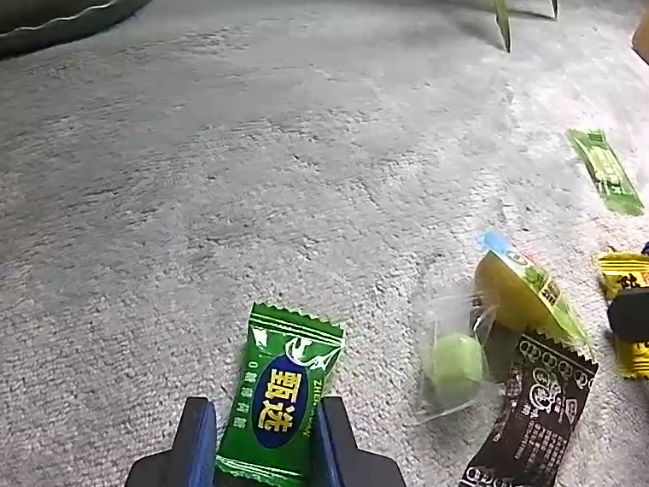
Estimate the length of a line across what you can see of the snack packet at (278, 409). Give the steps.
Real size: about 4.4 cm
Opposite edges: (261, 482), (301, 312)
Size in pixels = sqrt((301 - 261)^2 + (482 - 312)^2) = 175 px
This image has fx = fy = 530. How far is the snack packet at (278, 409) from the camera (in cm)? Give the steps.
Depth = focal length * real size / size in pixels = 530 * 4.4 / 175 = 13.3 cm
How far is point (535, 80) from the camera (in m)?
0.23
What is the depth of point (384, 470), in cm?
9.4
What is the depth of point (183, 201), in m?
0.17
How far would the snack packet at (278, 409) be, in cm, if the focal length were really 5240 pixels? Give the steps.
Depth = focal length * real size / size in pixels = 5240 * 4.4 / 175 = 131.7 cm
